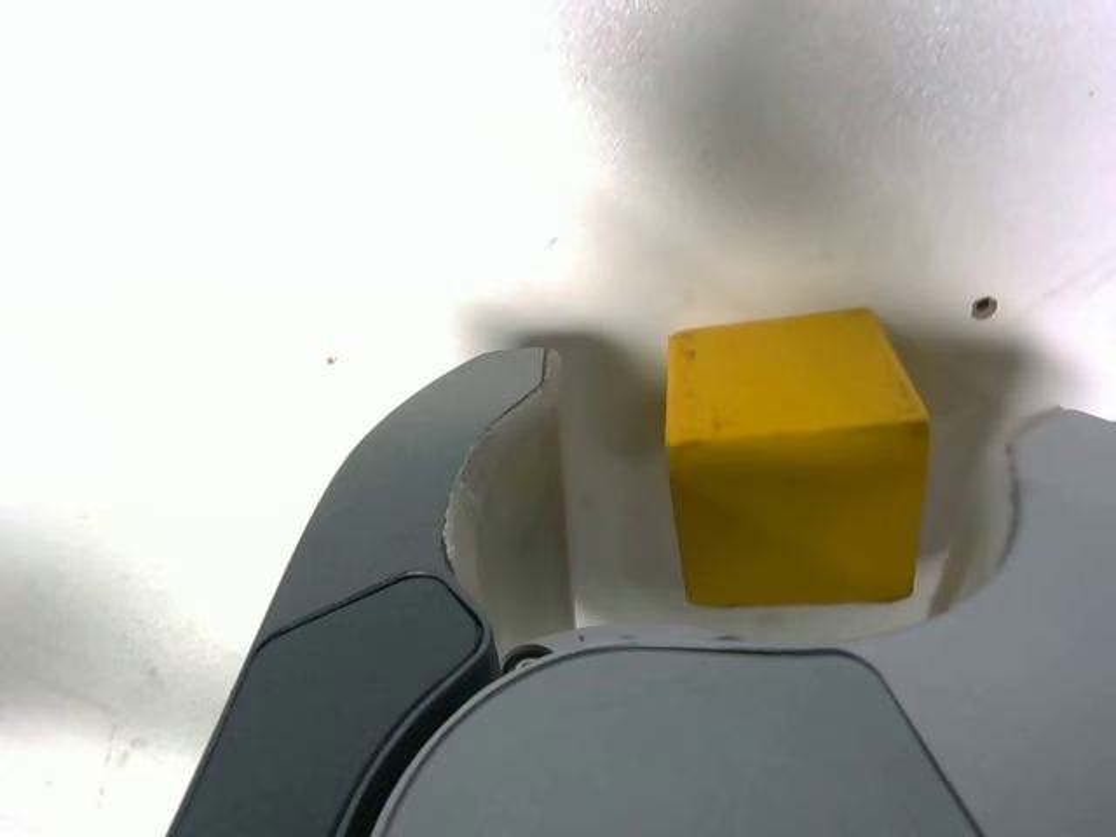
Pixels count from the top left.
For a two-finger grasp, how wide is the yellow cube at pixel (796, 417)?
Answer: 3.9 centimetres
